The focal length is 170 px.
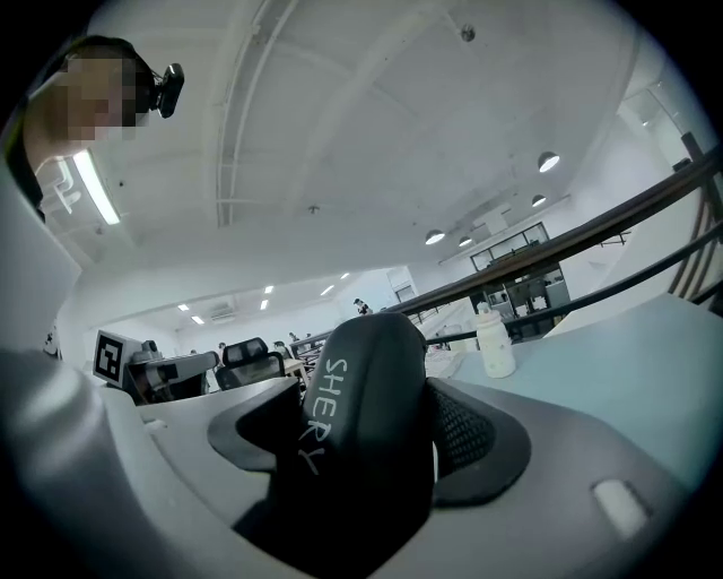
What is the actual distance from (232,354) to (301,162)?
113.52 inches

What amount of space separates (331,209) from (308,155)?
1636 millimetres

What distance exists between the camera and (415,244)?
607.2 cm

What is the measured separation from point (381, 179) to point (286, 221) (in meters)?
2.226

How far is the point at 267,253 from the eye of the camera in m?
3.033

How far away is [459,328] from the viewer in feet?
23.890

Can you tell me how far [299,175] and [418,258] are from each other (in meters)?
4.901

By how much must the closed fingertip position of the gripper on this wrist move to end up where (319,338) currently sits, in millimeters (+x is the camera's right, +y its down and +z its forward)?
(-459, 435, 1751)

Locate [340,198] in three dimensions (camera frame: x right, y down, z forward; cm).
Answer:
(-44.8, -214.6, 349.6)

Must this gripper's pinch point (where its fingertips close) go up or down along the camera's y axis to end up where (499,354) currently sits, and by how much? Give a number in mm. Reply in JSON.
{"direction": "down", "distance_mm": 86}

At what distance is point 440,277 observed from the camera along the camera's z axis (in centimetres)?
713.0

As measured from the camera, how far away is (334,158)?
247.8cm

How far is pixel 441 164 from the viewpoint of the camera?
3126 millimetres

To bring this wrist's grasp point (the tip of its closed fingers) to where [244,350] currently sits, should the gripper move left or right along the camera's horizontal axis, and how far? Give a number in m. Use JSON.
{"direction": "left", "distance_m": 0.913}

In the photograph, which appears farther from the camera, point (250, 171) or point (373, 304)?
point (373, 304)

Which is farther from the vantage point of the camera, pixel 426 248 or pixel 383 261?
pixel 426 248

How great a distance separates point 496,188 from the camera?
4.192 m

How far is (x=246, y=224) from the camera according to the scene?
2817 mm

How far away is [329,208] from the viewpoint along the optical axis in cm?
376.4

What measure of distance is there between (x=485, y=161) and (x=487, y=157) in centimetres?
12.0

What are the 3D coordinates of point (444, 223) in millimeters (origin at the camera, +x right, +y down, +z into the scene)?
(3223, -2762, 5933)

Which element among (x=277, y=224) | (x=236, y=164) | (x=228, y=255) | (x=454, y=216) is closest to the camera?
(x=236, y=164)

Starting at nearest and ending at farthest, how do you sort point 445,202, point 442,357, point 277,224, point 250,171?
point 442,357, point 250,171, point 277,224, point 445,202

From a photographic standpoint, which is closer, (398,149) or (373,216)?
(398,149)

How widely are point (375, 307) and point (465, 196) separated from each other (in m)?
5.285

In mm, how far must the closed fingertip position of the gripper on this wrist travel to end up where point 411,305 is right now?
772

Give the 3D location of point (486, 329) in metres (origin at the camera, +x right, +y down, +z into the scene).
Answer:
(0.294, 0.081, 0.346)
